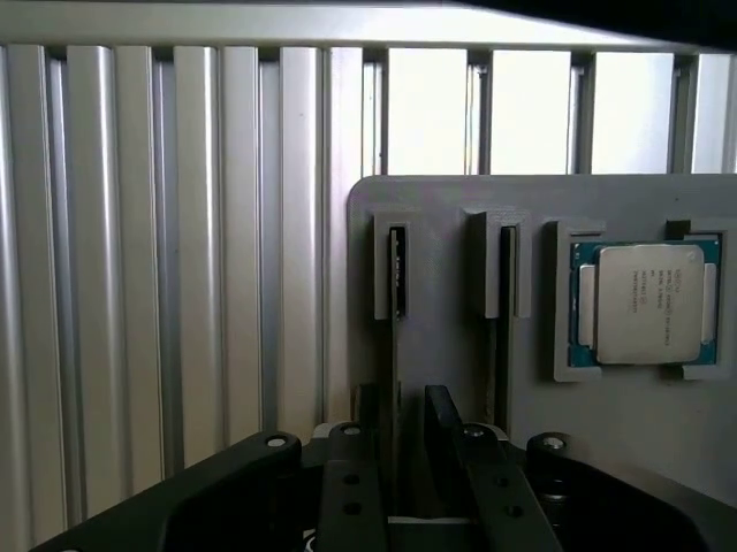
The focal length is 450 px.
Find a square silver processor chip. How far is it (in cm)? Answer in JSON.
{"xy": [651, 284], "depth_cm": 15.7}
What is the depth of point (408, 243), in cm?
14.9
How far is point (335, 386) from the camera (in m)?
0.18
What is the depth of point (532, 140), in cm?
17.4
